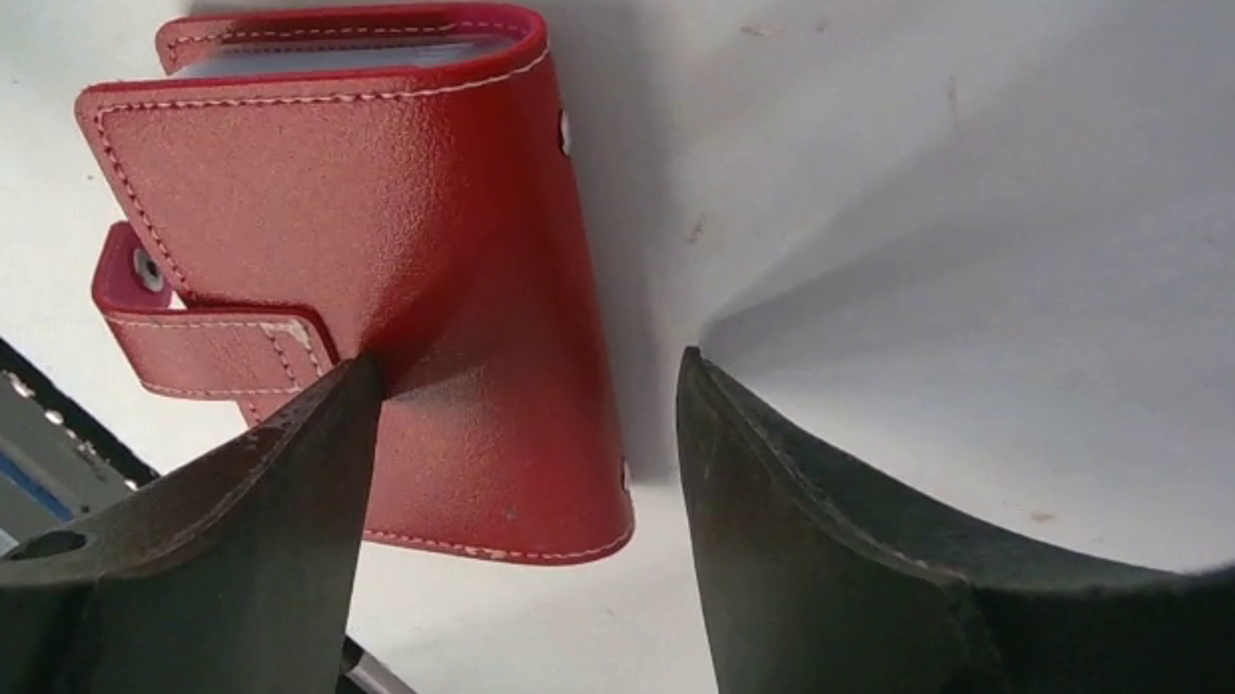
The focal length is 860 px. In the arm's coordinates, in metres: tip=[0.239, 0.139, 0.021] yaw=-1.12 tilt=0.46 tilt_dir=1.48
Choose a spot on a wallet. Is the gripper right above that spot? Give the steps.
Wallet: at (336, 164)
Where the gripper would land: (524, 373)
Offset right in the image: about -0.024 m
Offset up in the image: about 0.042 m
Image right, in the arm's axes = (cos(yaw), sin(yaw)) = (cos(-1.12), sin(-1.12)) = (0.436, -0.900)
Image up, in the arm's axes = (-sin(yaw), cos(yaw)) = (0.900, 0.436)
Move = offset right * image right + offset up * image up = -0.024 * (0.436, -0.900) + 0.042 * (0.900, 0.436) = (0.027, 0.040) m
New position = tip + move = (0.239, 0.139) + (0.027, 0.040) = (0.266, 0.179) m
Distance to move = sqrt(0.027^2 + 0.040^2) = 0.048 m
Lined up (within 0.02 m)? 0.048 >= 0.02, so no
